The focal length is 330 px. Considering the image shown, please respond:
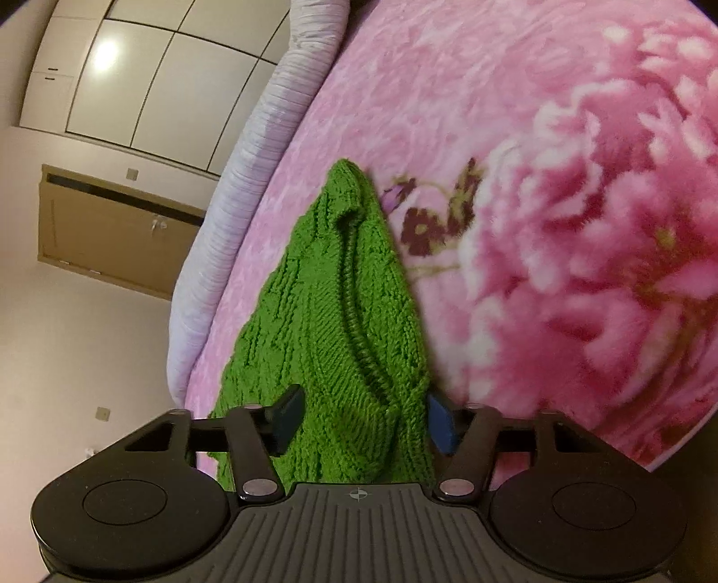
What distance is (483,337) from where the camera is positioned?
0.488ft

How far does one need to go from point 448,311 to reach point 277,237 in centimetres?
46.2

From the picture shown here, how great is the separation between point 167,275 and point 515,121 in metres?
2.623

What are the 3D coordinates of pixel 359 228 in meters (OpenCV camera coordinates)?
(0.009, -0.061, 0.251)

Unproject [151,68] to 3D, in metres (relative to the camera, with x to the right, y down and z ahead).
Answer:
(-1.225, -1.492, 1.396)

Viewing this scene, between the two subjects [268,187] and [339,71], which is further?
[268,187]

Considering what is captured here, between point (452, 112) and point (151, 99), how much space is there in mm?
2213

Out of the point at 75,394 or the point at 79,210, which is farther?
the point at 79,210

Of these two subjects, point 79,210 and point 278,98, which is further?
point 79,210

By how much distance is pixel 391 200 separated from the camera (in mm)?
263

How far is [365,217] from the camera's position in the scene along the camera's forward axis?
0.251 metres

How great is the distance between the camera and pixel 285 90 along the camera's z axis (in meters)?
0.639

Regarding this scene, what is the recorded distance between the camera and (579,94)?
113 mm

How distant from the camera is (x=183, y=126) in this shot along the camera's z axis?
1.725 meters

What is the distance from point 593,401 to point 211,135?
2289mm

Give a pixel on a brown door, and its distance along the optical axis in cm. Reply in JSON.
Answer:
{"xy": [113, 233], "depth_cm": 197.9}

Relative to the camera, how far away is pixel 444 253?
18.8cm

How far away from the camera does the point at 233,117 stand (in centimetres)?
177.6
